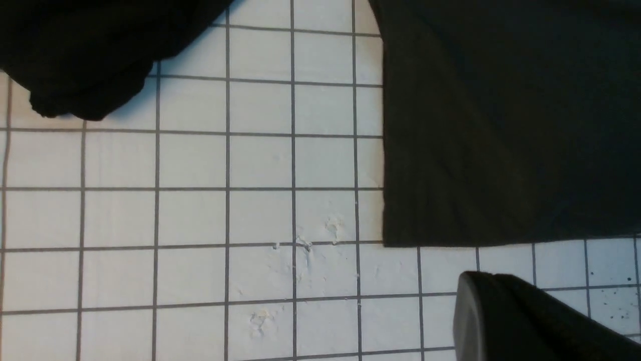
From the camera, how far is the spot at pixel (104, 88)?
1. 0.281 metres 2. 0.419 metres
1. 0.281 metres
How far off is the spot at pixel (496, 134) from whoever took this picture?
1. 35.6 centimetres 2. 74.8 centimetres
1. 35.6 centimetres
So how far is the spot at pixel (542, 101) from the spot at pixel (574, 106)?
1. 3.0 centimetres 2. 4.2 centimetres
1. 3.0 centimetres
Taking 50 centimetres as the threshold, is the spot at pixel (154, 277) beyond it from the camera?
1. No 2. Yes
1. No
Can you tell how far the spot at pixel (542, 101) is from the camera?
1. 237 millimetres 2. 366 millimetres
2. 366 millimetres
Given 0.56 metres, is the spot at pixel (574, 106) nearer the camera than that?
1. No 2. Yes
2. Yes
